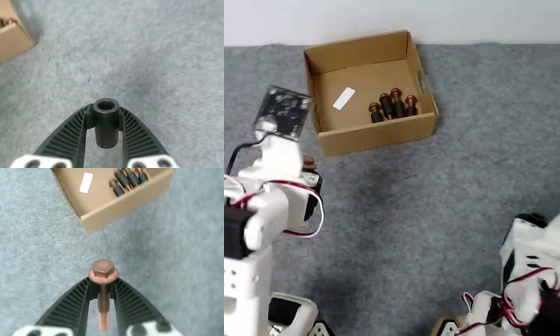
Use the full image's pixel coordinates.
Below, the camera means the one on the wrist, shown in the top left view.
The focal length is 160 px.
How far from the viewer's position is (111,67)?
0.314 meters

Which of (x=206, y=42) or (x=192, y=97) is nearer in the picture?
(x=192, y=97)

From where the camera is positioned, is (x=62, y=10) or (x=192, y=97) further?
(x=62, y=10)

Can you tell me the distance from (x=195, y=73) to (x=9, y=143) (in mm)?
357

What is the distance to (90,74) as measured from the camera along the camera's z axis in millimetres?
308

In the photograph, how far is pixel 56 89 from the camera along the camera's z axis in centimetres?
29.6

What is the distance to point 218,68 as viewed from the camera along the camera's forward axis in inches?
12.46

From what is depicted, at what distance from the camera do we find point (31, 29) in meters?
0.344

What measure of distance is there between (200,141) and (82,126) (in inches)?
9.49

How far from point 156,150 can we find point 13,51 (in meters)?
0.325

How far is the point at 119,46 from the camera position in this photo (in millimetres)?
331

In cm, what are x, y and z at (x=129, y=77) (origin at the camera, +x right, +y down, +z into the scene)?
(2.8, -1.3, 30.7)

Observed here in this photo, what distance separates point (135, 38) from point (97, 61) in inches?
3.84

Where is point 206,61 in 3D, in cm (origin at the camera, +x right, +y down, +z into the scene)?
(18.5, -4.6, 32.1)

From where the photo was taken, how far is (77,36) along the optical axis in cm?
33.9

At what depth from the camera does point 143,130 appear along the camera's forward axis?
10.2cm

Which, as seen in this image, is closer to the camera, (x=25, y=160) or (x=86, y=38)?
(x=25, y=160)
